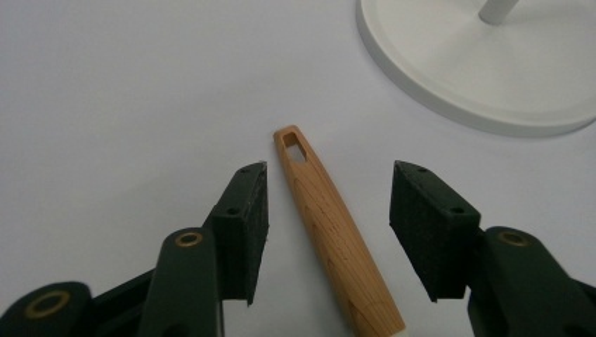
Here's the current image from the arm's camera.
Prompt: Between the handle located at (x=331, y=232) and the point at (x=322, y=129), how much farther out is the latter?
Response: approximately 5.0 cm

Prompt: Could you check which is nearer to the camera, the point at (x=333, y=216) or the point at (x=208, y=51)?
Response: the point at (x=333, y=216)

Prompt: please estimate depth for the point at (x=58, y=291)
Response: approximately 5.6 cm

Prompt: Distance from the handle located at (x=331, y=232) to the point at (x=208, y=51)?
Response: approximately 15.6 cm

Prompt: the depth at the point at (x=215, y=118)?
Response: approximately 19.1 cm

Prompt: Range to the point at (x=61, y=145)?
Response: approximately 17.7 cm

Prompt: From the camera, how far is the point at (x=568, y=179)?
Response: approximately 18.8 cm

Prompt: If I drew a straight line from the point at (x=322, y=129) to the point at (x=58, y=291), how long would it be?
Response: approximately 15.6 cm

